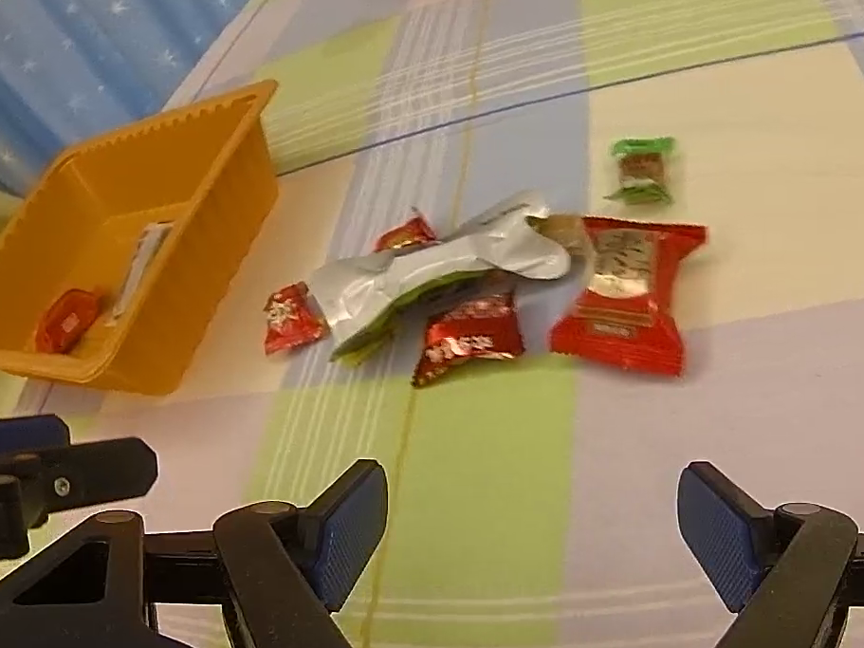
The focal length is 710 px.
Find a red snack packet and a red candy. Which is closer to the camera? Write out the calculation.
Red snack packet: at (619, 323), depth ~ 25.4 cm
Red candy: at (477, 327), depth ~ 28.5 cm
Comparison: 25.4 < 28.5
Closer to the camera: red snack packet
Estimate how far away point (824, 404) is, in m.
0.228
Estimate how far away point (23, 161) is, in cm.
107.7
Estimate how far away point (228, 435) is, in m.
0.317
